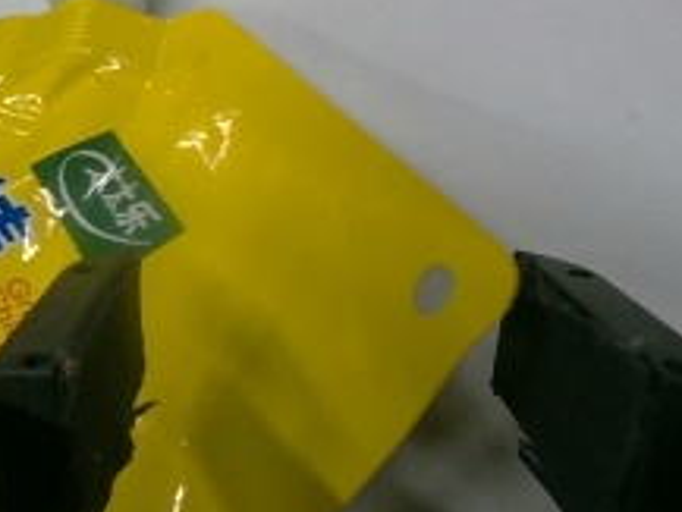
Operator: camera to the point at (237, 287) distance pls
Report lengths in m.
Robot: ~0.12 m
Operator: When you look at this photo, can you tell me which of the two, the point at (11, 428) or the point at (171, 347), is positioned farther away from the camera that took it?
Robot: The point at (171, 347)
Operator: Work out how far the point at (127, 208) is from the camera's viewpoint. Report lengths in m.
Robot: ~0.13 m
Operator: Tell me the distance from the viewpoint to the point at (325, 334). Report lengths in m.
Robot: ~0.12 m
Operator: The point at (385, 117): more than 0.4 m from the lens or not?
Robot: No
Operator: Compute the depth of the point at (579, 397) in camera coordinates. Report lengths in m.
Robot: ~0.08 m
